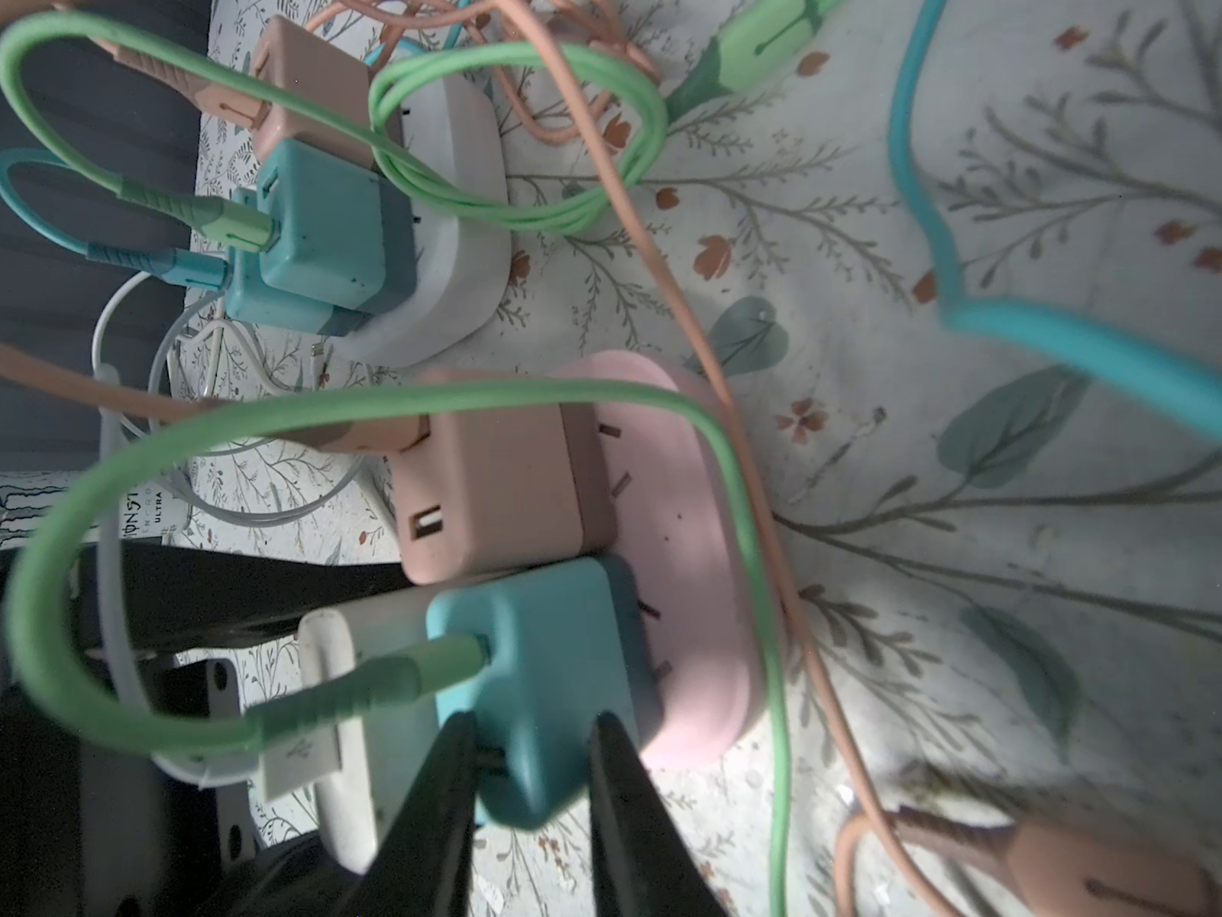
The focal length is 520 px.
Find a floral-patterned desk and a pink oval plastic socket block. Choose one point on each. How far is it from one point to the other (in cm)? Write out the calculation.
Floral-patterned desk: at (980, 261), depth: about 10.6 cm
Pink oval plastic socket block: at (693, 571), depth: about 11.5 cm
Offset across the image: about 8.4 cm
Depth offset = 11.5 - 10.6 = 0.9 cm
Distance = sqrt(offset across the image^2 + depth offset^2) = sqrt(8.4^2 + 0.9^2) = 8.4 cm
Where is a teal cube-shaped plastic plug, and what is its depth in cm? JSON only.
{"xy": [543, 627], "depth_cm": 9.9}
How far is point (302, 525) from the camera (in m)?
0.319
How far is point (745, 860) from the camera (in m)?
0.136
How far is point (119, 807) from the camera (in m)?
0.103
